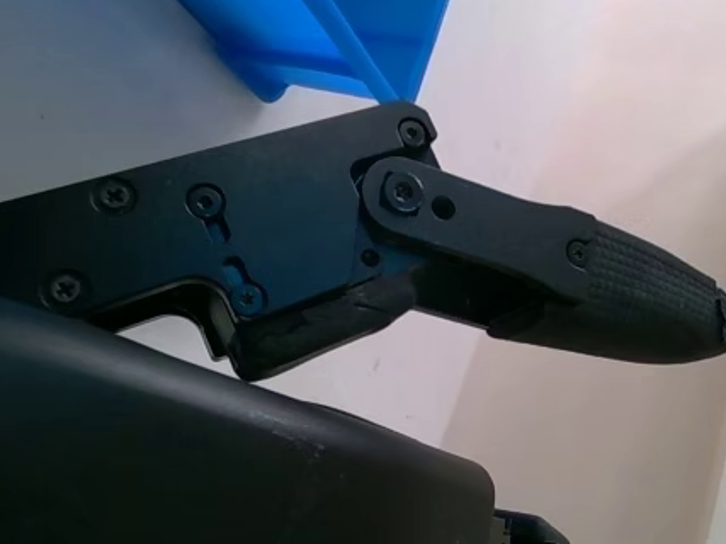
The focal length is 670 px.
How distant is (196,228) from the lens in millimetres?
81

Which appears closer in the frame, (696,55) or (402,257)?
(402,257)

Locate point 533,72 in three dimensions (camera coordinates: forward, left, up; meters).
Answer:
(0.583, -0.151, 0.177)

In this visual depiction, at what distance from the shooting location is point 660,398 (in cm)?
63.9

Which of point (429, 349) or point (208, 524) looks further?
point (429, 349)

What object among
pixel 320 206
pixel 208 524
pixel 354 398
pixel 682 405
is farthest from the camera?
pixel 682 405

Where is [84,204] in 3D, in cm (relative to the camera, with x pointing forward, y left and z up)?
(7.7, 3.0, 0.7)

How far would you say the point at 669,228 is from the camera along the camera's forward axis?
0.729 metres

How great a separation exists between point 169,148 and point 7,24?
6.8 centimetres

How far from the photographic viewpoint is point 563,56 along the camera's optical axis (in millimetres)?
642

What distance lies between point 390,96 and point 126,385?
0.215m

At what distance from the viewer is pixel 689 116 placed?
0.738 m

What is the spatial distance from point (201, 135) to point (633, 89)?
0.628m

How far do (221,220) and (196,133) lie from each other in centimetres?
20.6

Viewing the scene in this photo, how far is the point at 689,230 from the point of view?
0.723 meters

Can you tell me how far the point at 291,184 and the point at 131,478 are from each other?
0.041 metres

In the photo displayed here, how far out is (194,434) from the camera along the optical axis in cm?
6.2

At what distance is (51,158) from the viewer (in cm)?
22.8

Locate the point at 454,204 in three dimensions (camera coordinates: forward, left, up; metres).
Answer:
(0.089, -0.012, 0.009)

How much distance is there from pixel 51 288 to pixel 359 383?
0.380 meters

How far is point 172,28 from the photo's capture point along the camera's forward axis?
0.849ft

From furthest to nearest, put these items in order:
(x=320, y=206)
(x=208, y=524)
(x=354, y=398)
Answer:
(x=354, y=398)
(x=320, y=206)
(x=208, y=524)

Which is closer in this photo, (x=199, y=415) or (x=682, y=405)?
(x=199, y=415)
